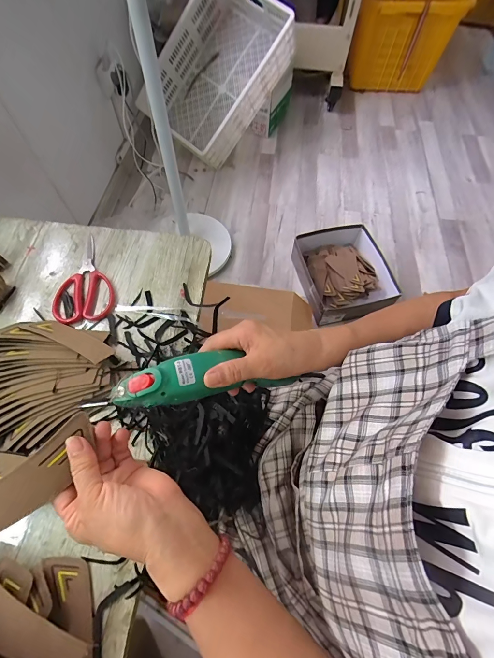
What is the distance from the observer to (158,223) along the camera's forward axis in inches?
50.16

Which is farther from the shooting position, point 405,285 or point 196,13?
point 196,13

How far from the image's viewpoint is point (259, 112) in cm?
155.7

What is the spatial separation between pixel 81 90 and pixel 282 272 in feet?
3.630

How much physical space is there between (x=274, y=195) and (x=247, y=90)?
1.467 feet

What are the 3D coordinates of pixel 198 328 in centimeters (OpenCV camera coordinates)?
(-7.9, -0.1, 51.6)

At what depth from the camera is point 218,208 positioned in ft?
4.702

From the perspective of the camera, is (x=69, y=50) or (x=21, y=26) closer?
(x=21, y=26)

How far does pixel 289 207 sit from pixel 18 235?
42.99 inches

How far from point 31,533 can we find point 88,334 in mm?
266

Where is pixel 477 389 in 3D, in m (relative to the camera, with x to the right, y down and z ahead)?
(0.151, 0.040, 0.212)

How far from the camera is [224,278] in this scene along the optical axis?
48.62 inches

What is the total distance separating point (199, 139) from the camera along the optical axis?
5.213 feet

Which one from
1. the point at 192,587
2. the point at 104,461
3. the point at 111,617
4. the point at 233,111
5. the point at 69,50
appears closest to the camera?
the point at 192,587

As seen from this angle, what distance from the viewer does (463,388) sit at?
217 mm

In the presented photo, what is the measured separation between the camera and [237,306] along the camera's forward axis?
3.486ft

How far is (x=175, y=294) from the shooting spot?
0.546 meters

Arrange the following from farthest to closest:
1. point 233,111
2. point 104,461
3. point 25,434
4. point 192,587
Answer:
point 233,111 → point 25,434 → point 104,461 → point 192,587

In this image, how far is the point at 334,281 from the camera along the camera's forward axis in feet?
3.671

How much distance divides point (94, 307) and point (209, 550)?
1.358ft

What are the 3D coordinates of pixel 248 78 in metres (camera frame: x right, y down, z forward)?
(0.004, -1.204, 1.486)

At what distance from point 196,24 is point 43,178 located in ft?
3.649

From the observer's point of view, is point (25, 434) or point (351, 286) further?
point (351, 286)
